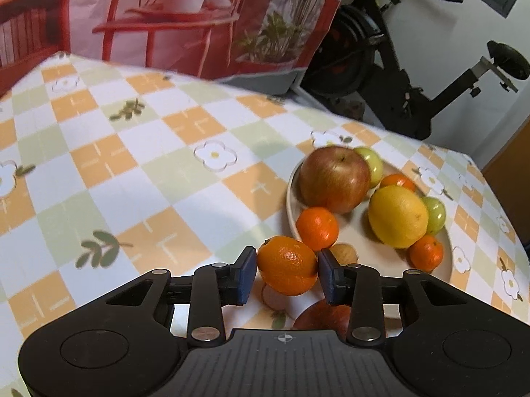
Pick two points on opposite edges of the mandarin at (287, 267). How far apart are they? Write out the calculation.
True size ~ 3.4 cm
Opposite edges: (286, 236), (288, 296)
Apparent size = sqrt((288 - 286)**2 + (296 - 236)**2) = 60 px
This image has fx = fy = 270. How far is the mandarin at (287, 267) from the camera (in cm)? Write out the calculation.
Distance from the camera = focal length * true size / apparent size = 270 * 3.4 / 60 = 15.3 cm
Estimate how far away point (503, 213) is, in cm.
43.4
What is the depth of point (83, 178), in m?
0.20
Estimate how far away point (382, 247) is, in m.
0.26
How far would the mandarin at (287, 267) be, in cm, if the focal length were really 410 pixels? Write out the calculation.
Distance from the camera = focal length * true size / apparent size = 410 * 3.4 / 60 = 23.2 cm
